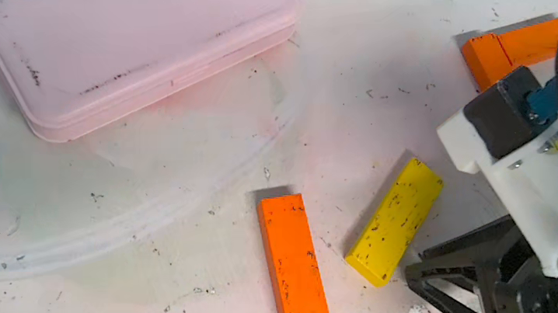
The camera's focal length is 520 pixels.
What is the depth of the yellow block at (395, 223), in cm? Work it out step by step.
Real span ≈ 9.0 cm
Edge pixels: (363, 276), (430, 169)
Span in the image = √((430 - 363)² + (276 - 169)²) = 126 px
Distance = focal length × real span / span in the image = 520 × 9.0 / 126 = 37.1 cm
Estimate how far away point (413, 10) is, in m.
0.44
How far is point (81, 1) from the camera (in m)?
0.32
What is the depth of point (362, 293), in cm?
34.7
